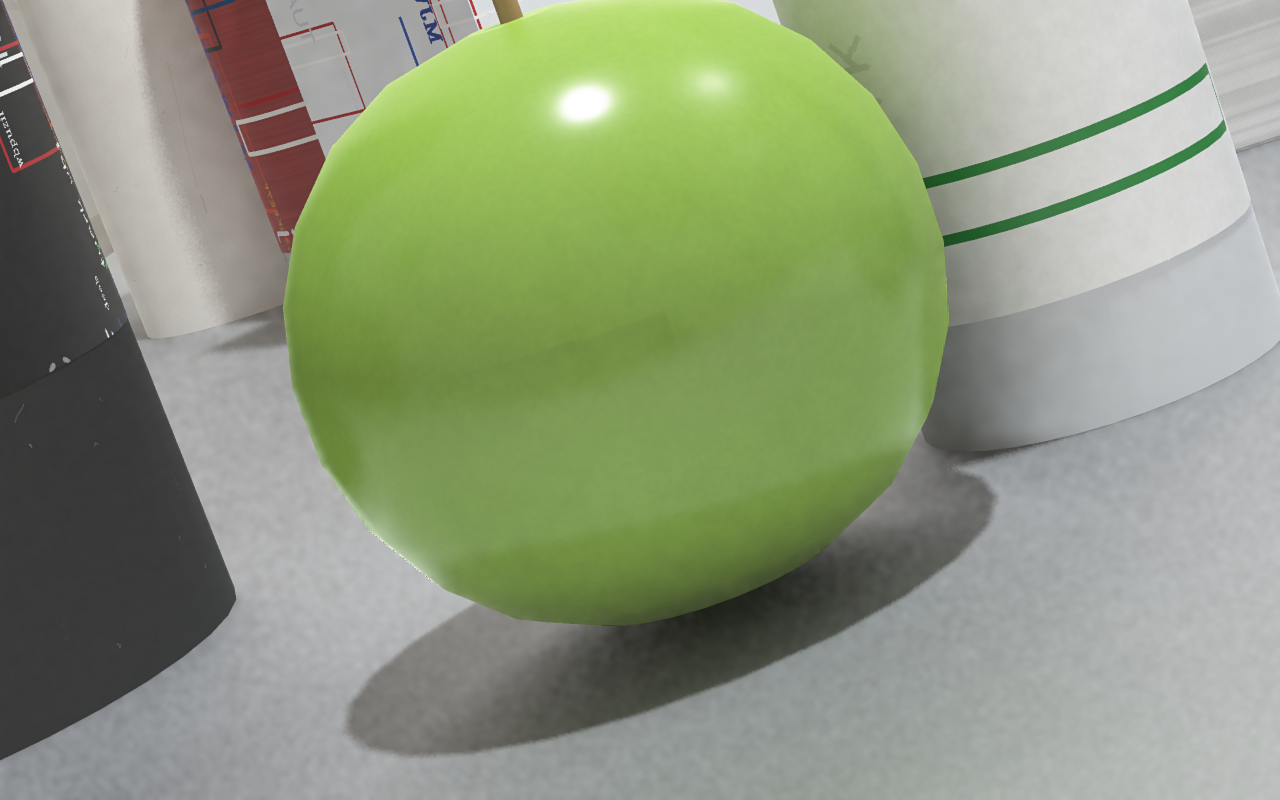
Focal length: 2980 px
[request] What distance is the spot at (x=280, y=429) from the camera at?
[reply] 51.8 cm
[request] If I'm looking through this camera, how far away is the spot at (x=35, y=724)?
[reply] 35.9 cm
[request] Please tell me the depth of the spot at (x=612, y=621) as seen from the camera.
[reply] 30.5 cm
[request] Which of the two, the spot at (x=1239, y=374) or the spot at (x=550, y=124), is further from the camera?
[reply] the spot at (x=1239, y=374)
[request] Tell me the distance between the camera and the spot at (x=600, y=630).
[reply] 31.9 cm
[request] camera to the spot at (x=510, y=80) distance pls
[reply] 29.0 cm
